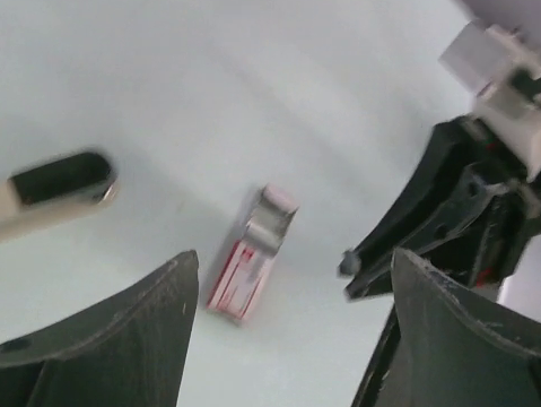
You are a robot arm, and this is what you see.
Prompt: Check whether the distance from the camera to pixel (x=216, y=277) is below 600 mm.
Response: Yes.

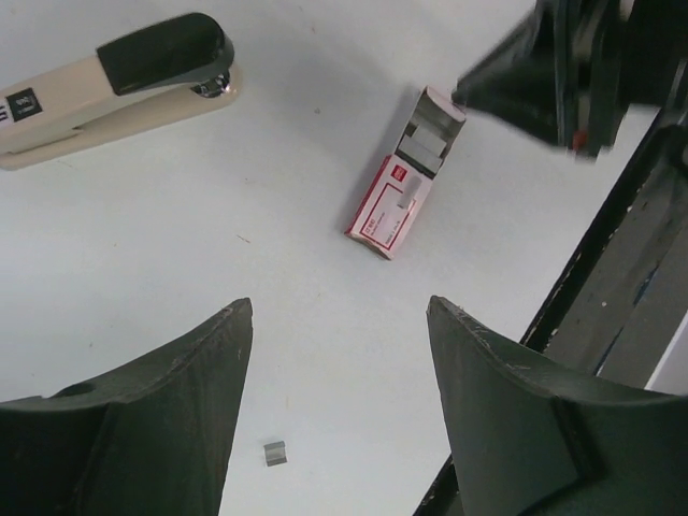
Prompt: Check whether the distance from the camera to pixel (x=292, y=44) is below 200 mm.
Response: No.

